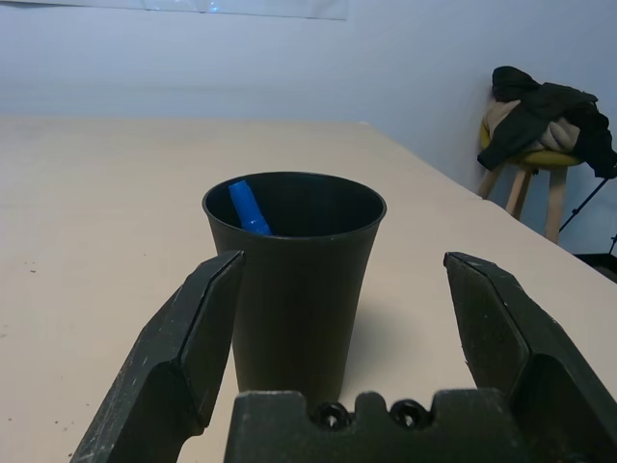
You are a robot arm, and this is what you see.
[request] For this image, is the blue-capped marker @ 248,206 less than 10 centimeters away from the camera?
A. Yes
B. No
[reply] B.
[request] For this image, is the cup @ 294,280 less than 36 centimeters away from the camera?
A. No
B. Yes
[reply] B.
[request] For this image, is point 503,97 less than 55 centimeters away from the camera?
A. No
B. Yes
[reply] A.
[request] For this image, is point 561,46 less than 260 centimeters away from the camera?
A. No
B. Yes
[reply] B.
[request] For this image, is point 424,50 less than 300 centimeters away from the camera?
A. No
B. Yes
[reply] B.
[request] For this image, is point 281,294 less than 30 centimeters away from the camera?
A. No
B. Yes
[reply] B.
